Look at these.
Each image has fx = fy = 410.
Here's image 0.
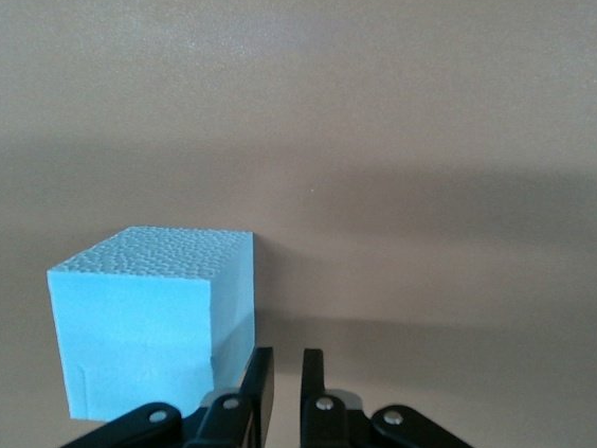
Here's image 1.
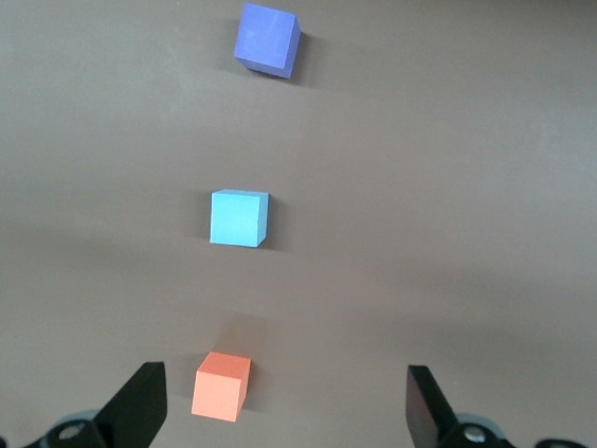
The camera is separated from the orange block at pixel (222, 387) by 53.9 cm.
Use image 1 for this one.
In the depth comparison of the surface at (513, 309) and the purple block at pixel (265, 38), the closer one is the purple block at pixel (265, 38).
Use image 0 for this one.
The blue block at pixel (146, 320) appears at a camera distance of 14.3 cm.
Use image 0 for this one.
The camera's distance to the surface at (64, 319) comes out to 14.5 cm.
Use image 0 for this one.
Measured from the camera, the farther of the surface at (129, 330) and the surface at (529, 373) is the surface at (529, 373).
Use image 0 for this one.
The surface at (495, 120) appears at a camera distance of 16.5 cm.
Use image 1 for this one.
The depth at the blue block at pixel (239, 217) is 49.1 cm.
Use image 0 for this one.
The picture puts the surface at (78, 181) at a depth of 19.5 cm.
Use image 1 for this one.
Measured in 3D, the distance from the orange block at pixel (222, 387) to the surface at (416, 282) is 29.1 cm.
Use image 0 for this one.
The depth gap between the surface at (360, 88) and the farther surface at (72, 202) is 2.9 cm.
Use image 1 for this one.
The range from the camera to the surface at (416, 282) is 54.6 cm.
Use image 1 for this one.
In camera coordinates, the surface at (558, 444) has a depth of 9.5 cm.
